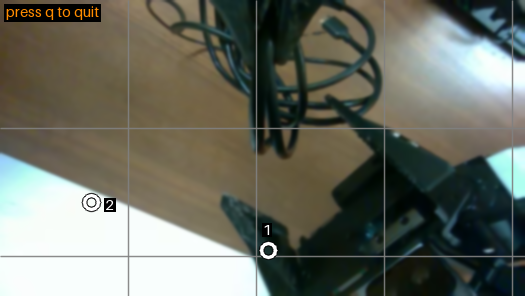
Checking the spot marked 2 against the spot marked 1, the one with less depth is the spot marked 1.
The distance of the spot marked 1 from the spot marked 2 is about 24.0 inches.
